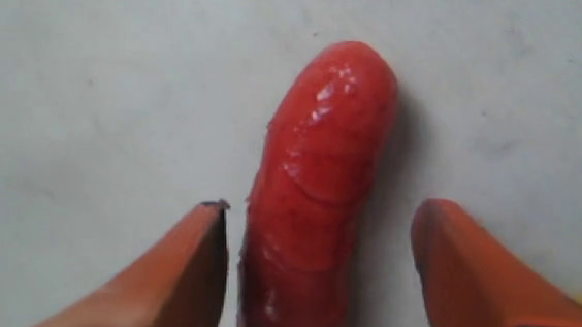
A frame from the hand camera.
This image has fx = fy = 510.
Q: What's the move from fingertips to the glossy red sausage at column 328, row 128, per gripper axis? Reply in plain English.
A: 0.1 centimetres right, 3.0 centimetres up and 0.5 centimetres back, relative to the hand.
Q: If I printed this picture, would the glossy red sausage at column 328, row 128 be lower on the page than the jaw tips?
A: No.
